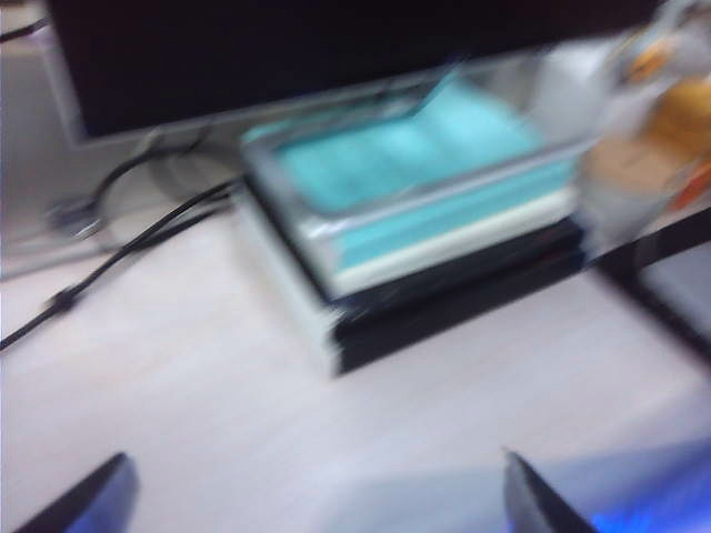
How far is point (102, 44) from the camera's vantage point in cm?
25.4

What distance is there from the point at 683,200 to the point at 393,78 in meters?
0.337

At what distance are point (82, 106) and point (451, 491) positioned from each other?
1.055 feet

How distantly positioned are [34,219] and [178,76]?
285 mm

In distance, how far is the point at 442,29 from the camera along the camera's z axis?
36.9 cm

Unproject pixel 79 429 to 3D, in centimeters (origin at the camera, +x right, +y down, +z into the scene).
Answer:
(-19.6, 11.1, 34.8)

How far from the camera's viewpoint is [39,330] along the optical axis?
0.405 m

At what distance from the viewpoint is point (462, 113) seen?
0.524 m

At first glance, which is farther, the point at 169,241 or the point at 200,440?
the point at 169,241

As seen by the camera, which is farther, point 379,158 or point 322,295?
point 379,158

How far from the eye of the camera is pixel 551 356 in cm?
43.2

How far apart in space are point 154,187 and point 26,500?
0.297 meters

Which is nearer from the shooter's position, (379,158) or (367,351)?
(367,351)

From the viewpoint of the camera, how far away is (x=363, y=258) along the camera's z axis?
388mm

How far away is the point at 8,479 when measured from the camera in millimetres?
319

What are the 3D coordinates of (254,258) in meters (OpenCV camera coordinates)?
(-0.107, -0.009, 0.488)

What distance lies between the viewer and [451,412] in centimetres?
38.3
